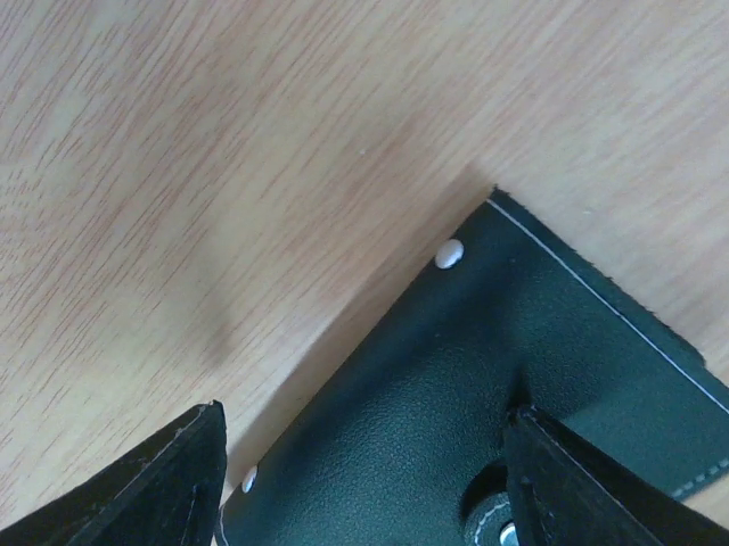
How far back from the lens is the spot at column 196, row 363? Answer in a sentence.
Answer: The range from the camera to the spot at column 196, row 363 is 0.109 m.
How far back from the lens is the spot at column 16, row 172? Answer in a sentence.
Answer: The range from the camera to the spot at column 16, row 172 is 0.094 m.
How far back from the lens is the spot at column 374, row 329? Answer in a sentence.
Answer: The range from the camera to the spot at column 374, row 329 is 0.103 m.
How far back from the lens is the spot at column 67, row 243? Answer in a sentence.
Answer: The range from the camera to the spot at column 67, row 243 is 0.099 m.
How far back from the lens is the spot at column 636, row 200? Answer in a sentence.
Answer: The range from the camera to the spot at column 636, row 200 is 0.098 m.
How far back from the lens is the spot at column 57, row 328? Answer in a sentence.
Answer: The range from the camera to the spot at column 57, row 328 is 0.105 m.
